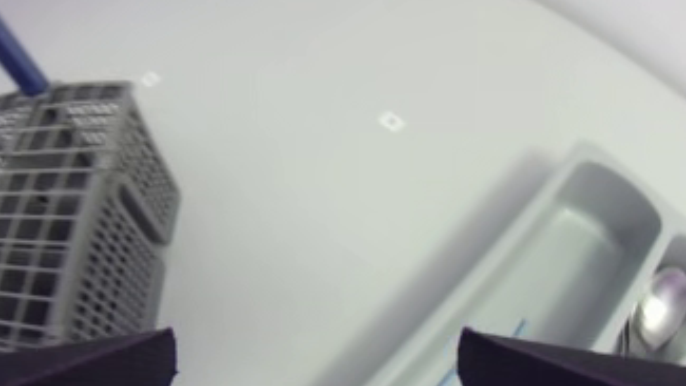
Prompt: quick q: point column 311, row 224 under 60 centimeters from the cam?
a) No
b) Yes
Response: b)

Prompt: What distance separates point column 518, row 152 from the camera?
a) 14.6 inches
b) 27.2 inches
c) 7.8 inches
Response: a)

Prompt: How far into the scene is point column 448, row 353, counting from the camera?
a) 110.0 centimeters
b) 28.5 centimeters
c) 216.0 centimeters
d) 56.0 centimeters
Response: b)

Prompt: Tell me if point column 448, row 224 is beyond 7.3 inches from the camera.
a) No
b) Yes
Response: b)

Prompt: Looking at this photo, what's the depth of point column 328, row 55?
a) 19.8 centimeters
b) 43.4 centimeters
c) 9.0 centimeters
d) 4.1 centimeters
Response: b)

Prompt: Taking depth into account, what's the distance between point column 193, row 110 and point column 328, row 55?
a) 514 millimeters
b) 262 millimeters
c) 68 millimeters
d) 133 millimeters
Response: d)

